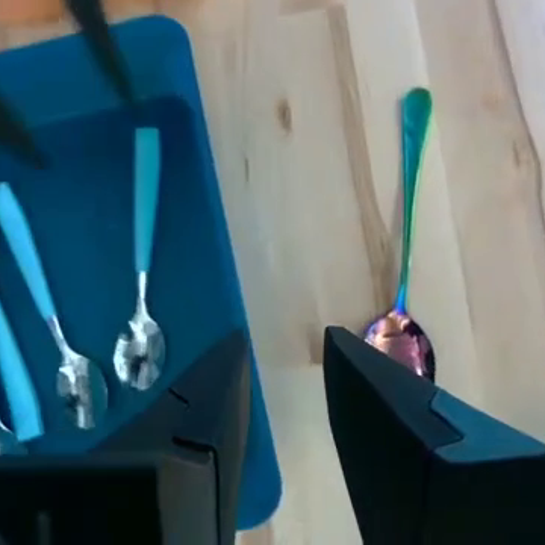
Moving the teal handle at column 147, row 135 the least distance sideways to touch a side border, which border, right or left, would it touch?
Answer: left
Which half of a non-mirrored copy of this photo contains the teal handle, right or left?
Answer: left
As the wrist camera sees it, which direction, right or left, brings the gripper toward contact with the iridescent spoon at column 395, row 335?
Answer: right
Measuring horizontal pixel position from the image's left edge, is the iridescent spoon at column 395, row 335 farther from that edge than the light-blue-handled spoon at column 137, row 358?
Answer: yes
